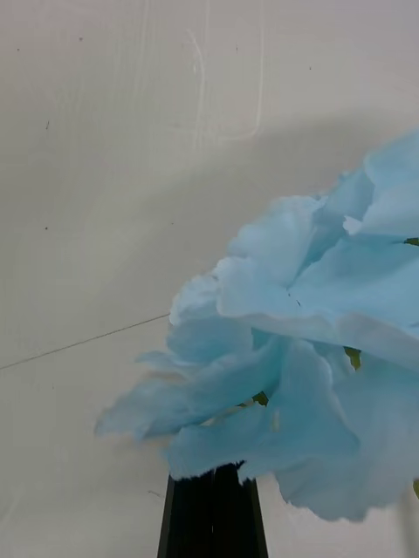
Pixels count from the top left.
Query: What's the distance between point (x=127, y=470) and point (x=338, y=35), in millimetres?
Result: 179
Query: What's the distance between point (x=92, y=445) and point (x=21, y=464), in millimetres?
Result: 27
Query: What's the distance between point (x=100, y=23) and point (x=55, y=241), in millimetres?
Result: 84
